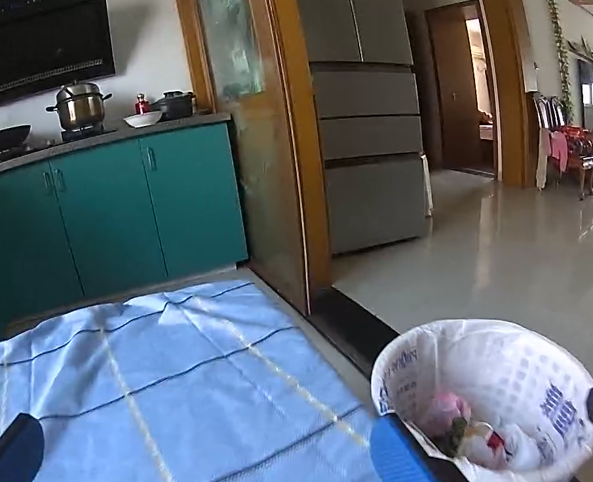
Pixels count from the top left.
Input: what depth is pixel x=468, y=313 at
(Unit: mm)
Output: The camera is 1504 mm from pixel x=468, y=313.
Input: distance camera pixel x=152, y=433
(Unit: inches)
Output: It's roughly 12.7 in from the lens.
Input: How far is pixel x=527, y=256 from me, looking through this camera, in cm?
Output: It's roughly 203.7 cm from the lens.
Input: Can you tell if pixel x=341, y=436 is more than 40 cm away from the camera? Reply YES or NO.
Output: NO
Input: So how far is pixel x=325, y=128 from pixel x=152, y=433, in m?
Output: It's about 1.748 m.
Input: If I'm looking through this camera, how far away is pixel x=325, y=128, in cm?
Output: Its depth is about 189.2 cm.
